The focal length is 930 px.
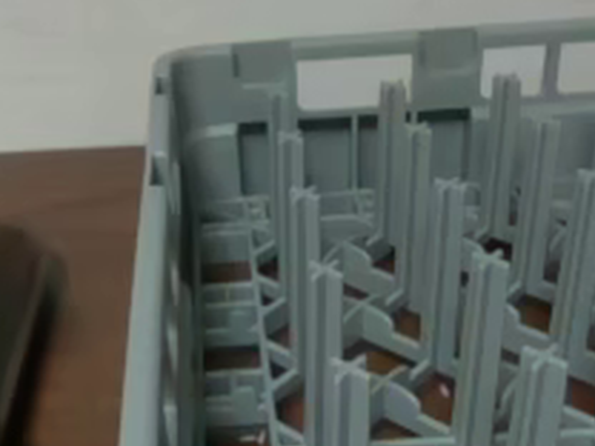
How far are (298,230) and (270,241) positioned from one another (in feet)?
0.235

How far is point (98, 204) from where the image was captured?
545 mm

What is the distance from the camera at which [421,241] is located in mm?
448

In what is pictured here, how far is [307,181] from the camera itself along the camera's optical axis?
0.513 m

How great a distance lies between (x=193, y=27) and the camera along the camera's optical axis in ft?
1.929

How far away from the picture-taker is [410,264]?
0.442 m

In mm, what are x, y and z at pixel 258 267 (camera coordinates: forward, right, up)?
(456, -20, -22)

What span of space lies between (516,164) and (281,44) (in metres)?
0.137

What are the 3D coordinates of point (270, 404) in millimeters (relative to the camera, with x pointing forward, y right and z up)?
(359, -11, -71)

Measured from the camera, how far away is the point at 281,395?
36.9 centimetres

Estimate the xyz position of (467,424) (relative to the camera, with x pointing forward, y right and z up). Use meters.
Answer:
(0.331, 0.059, -0.071)

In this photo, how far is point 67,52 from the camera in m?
0.590

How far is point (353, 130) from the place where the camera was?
50.6 centimetres

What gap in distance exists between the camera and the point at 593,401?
370 millimetres

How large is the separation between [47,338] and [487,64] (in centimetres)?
28.2

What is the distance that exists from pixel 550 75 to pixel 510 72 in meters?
0.027
